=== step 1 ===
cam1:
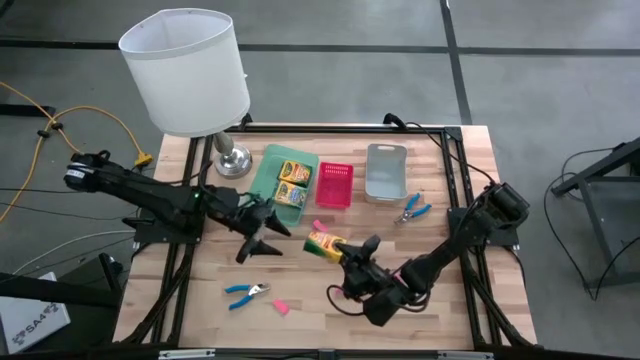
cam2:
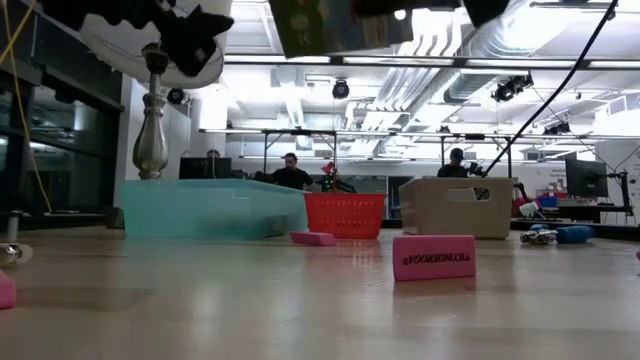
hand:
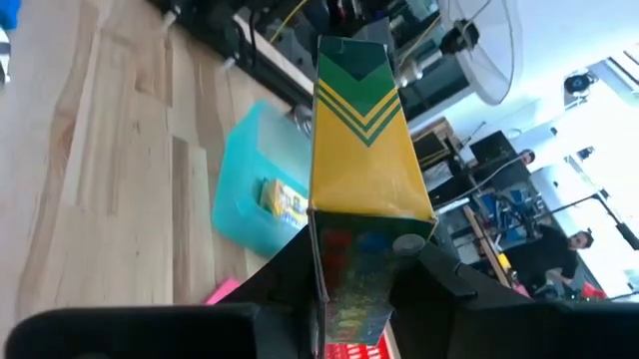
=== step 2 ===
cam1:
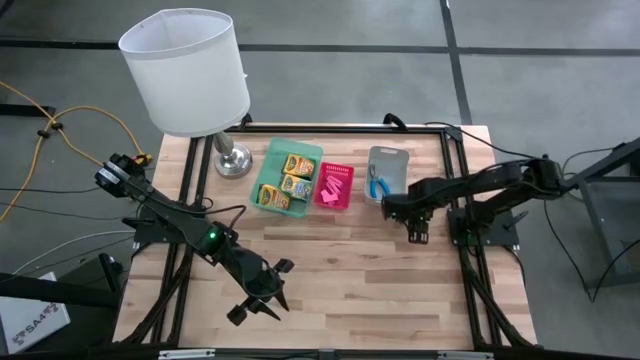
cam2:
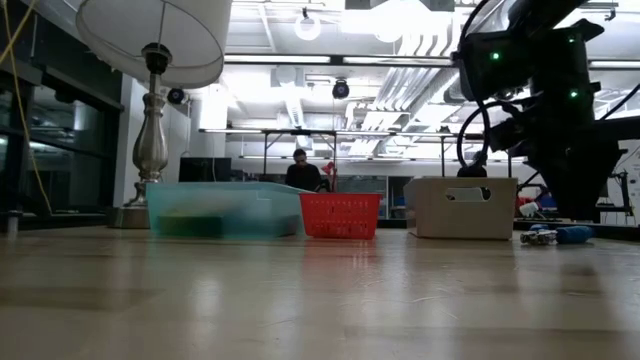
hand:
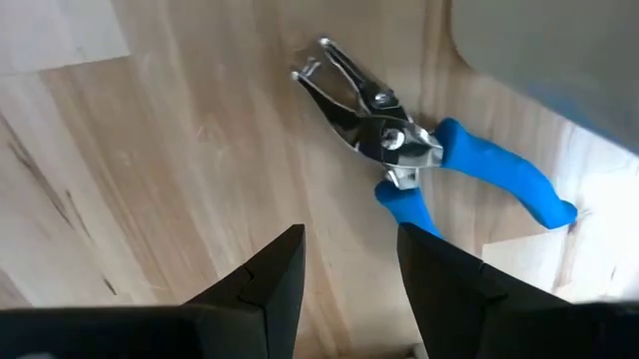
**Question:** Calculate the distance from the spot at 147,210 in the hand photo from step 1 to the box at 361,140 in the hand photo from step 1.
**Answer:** About 0.26 metres, straight-line.

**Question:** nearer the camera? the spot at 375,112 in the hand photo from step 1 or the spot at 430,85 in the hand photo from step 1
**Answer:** The spot at 375,112 in the hand photo from step 1, it seems.

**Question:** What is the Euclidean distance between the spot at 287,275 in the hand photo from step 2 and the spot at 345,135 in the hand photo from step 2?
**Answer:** Around 0.06 metres, point to point.

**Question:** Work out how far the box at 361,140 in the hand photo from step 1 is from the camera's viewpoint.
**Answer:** About 0.08 metres.

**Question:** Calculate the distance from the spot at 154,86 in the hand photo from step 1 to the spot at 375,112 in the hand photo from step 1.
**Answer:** Close to 0.35 metres.

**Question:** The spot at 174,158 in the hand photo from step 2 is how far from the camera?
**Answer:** The camera is 0.13 metres from the spot at 174,158 in the hand photo from step 2.

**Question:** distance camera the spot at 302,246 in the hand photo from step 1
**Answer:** Maybe 0.08 metres.

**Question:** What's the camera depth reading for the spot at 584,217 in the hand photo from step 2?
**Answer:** 0.16 metres, roughly.

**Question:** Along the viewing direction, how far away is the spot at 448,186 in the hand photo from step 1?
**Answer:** About 3.07 metres.

